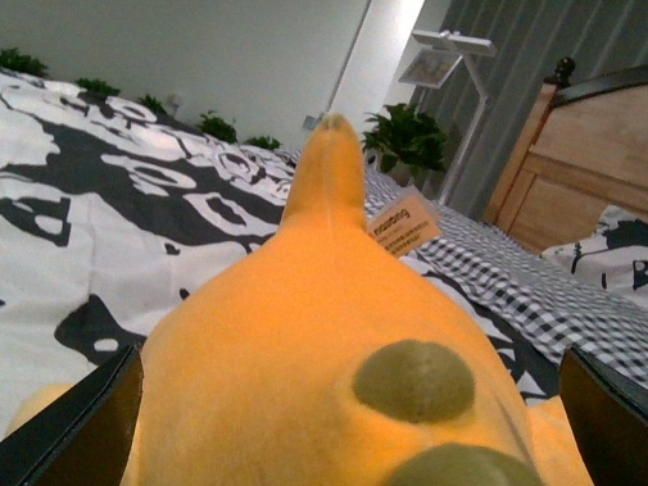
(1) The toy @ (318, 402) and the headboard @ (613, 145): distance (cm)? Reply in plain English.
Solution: Going straight from the toy @ (318, 402) to the headboard @ (613, 145) covers 170.4 cm.
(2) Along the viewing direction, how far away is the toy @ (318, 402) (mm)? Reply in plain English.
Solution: The depth of the toy @ (318, 402) is 95 mm.
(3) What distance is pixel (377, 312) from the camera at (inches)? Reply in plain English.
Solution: From the viewpoint of this photo, pixel (377, 312) is 5.3 in away.
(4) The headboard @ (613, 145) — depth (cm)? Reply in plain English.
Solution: Along the camera's viewing axis, the headboard @ (613, 145) is 153.3 cm out.
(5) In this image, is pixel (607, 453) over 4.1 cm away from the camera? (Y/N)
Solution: Y
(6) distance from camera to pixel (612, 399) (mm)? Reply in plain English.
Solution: The range from the camera to pixel (612, 399) is 88 mm.
